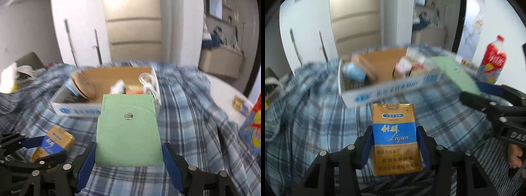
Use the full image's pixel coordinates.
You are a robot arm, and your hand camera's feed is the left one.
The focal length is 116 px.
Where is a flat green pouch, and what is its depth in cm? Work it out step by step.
Location: (128, 133)
Endpoints: (96, 130), (158, 130)
Size in the image = 158 − 96 = 62 px
True size ≈ 6.8 cm
Depth = focal length × true size / size in the image = 116 × 6.8 / 62 = 12.7 cm
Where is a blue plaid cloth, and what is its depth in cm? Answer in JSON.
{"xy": [189, 120], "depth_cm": 21.6}
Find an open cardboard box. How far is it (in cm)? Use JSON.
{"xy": [86, 110], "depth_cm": 22.1}
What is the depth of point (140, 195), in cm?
12.9
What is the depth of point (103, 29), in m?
1.243
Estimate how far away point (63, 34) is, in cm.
125.3
